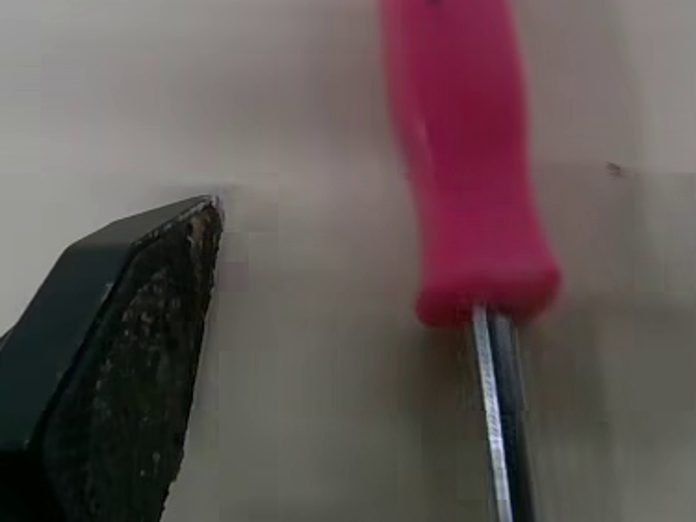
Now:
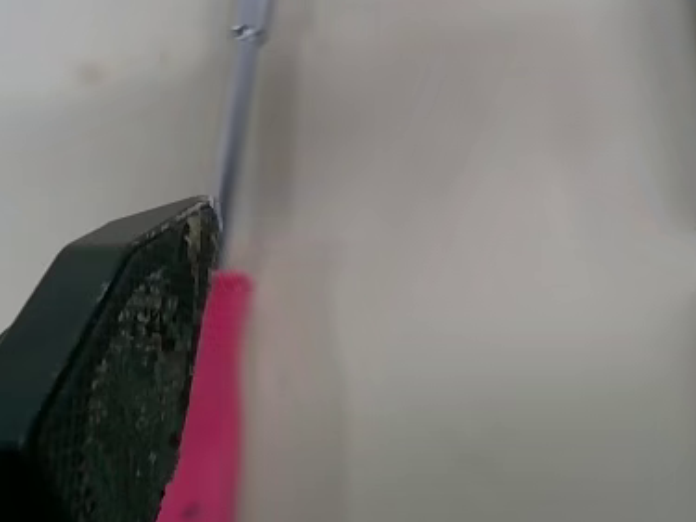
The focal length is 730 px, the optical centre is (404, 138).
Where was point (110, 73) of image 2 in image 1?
out of view
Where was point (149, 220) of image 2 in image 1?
on the gripper
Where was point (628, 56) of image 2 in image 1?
out of view
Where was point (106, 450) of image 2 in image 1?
on the gripper
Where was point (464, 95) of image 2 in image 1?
out of view
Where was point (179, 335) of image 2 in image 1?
on the gripper
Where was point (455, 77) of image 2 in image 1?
out of view
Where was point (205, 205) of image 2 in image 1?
on the gripper
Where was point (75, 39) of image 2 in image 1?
out of view
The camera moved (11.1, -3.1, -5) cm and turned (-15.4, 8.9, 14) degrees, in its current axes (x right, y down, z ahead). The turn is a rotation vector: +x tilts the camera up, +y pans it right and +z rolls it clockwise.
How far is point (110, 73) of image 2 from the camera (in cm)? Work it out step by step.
Same point in image 1: out of view, so can't triangulate
Estimated depth ≈ 16.3 cm
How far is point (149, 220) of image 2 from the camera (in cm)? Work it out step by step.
Same point in image 1: it moves with the camera, so can't triangulate
Estimated depth ≈ 8.6 cm
